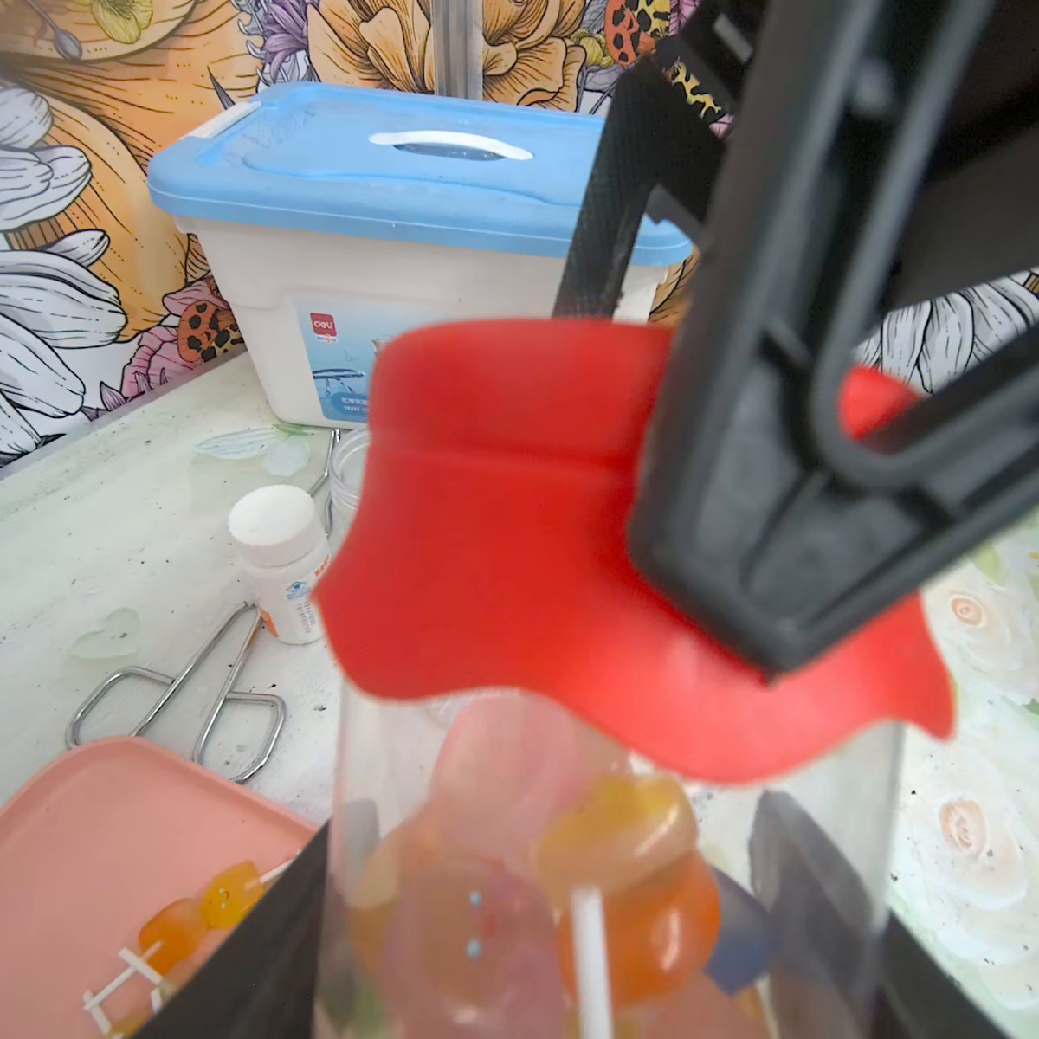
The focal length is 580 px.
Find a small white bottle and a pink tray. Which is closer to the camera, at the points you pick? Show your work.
Small white bottle: pixel (274, 525), depth ≈ 29.8 cm
Pink tray: pixel (118, 831), depth ≈ 26.7 cm
Comparison: 26.7 < 29.8
Closer: pink tray
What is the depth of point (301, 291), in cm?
38.4
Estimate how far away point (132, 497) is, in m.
0.412
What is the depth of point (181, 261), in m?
0.505
